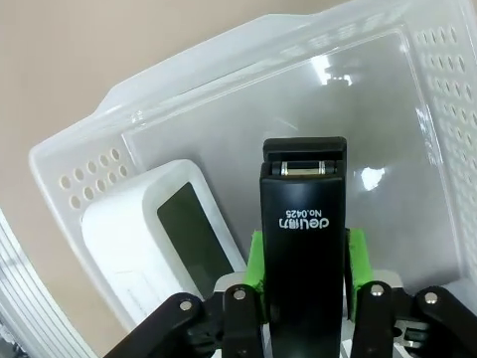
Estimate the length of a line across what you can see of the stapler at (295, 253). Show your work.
Physical size ≈ 2.7 cm
Endpoints: (264, 253), (344, 253)
Size in pixels = 344 - 264 = 80 px
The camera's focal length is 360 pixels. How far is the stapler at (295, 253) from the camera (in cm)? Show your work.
Depth = focal length × physical size / size in pixels = 360 × 2.7 / 80 = 12.2 cm
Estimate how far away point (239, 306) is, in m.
0.107
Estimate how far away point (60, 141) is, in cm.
15.0
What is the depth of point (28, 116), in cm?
23.4
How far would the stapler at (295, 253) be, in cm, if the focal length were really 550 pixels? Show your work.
Depth = focal length × physical size / size in pixels = 550 × 2.7 / 80 = 18.6 cm
